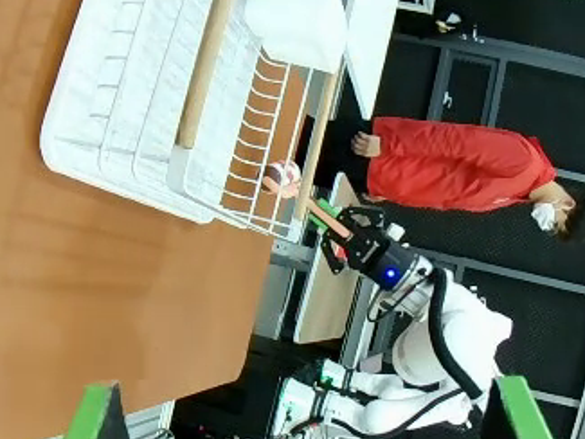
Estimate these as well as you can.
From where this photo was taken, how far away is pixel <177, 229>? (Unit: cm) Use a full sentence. The z-distance from the camera to pixel <177, 229> is 80.4 cm.
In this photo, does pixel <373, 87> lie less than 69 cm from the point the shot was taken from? No
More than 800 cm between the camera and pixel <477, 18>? No
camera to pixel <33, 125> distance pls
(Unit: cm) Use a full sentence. Seen from the camera, pixel <33, 125> lies at a depth of 48.3 cm.
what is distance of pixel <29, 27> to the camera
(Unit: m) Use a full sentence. The z-distance from the camera to pixel <29, 27> is 0.446 m.
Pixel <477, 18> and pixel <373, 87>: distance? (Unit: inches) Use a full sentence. Pixel <477, 18> and pixel <373, 87> are 98.9 in apart.
